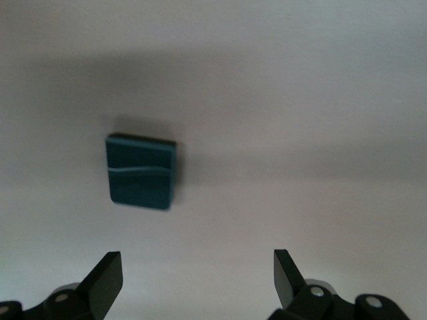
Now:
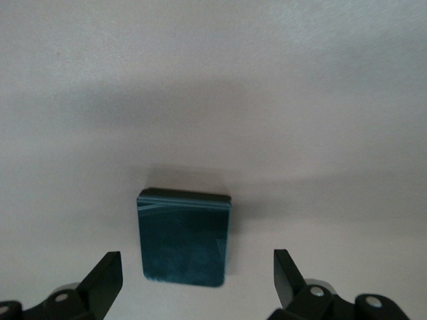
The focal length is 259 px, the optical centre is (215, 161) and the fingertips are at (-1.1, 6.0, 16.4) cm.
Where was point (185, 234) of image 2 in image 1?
[141, 168]
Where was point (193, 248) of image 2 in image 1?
[146, 179]
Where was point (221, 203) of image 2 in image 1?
[167, 146]
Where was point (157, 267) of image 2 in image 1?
[121, 193]
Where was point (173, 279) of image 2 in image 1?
[133, 203]
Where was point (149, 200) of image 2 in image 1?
[115, 142]
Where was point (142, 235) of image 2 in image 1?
[110, 168]
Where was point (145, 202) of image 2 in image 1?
[112, 143]
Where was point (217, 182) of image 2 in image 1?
[167, 131]
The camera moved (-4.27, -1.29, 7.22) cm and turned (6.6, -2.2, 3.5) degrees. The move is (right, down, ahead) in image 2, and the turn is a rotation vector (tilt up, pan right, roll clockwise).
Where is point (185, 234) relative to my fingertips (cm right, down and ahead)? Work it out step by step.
In image 1: (141, 168)
Lens distortion: small
Without the rotation = (141, 168) rotated by (-6.6, 2.2, -3.5) degrees = (152, 202)
Shift in x = 152 − 185 = -33 px
Pixels from centre = 152 − 215 = -63 px
Depth = (focal length × move right − pixels from centre × move ahead) ÷ shift = (259 × (-4.27) − (-63) × 7.22) ÷ (-33) = (-1105.93 − (-454.86)) ÷ (-33) = -651.07 ÷ (-33) = 19.7 cm
Right of the camera = (x − centre x) × depth ÷ focal length = (185 − 215) × 19.7 ÷ 259 = -2.3 cm
Down from the camera = (y − centre y) × depth ÷ focal length = (234 − 161) × 19.7 ÷ 259 = 5.6 cm
Offset = (right, down, depth) − fingertips = (-2.3, 5.6, 19.7) − (-1.1, 6.0, 16.4) = (-1.2, -0.4, 3.3) cm
Between the fingers? no
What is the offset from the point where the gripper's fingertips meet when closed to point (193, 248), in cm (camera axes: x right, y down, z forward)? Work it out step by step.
In image 1: (146, 179)
Lens distortion: small
Without the rotation = (146, 179) rotated by (-6.6, 2.2, -3.5) degrees = (158, 213)
Shift in x = 158 − 193 = -35 px
Pixels from centre = 158 − 215 = -57 px
Depth = (focal length × move right − pixels from centre × move ahead) ÷ shift = (259 × (-4.27) − (-57) × 7.22) ÷ (-35) = (-1105.93 − (-411.54)) ÷ (-35) = -694.39 ÷ (-35) = 19.8 cm
Right of the camera = (x − centre x) × depth ÷ focal length = (193 − 215) × 19.8 ÷ 259 = -1.7 cm
Down from the camera = (y − centre y) × depth ÷ focal length = (248 − 161) × 19.8 ÷ 259 = 6.7 cm
Offset = (right, down, depth) − fingertips = (-1.7, 6.7, 19.8) − (-1.1, 6.0, 16.4) = (-0.6, 0.7, 3.4) cm
Between the fingers? no
